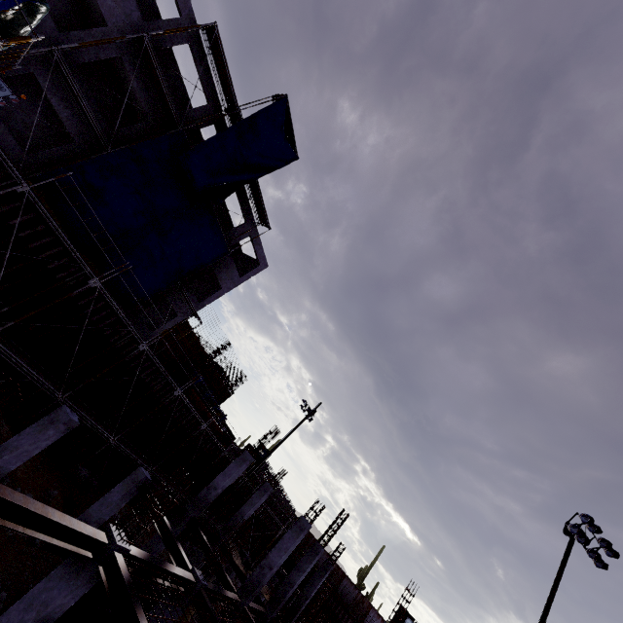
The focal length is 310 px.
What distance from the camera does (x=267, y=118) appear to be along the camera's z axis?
66.5 ft

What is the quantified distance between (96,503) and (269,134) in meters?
22.1

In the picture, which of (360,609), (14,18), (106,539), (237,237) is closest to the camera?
(14,18)

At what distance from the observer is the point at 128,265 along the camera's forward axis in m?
18.2

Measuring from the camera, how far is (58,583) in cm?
671

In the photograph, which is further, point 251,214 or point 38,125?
point 251,214

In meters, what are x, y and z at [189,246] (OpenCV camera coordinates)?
(-7.96, -4.22, 20.30)

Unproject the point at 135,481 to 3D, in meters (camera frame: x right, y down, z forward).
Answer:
(-7.49, 7.24, 13.28)

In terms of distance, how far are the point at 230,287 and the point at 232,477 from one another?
46.7 ft

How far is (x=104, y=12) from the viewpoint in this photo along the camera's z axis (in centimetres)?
1473

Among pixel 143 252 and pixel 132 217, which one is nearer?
pixel 132 217

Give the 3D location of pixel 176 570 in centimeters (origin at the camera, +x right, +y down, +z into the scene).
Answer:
(-416, 800, 961)

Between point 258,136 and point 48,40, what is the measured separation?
10.5 meters

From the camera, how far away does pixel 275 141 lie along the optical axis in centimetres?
2133

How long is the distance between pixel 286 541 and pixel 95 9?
28.3 metres

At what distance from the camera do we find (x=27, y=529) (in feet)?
19.0

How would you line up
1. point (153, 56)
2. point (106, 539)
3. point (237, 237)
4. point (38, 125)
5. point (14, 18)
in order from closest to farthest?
point (14, 18), point (106, 539), point (153, 56), point (38, 125), point (237, 237)

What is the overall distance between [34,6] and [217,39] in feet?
49.8

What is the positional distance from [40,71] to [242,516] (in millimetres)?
26457

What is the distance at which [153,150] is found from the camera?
55.0ft

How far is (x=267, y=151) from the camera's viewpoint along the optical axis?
21219 mm

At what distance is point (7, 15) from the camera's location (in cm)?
539

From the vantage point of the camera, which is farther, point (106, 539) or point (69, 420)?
point (69, 420)
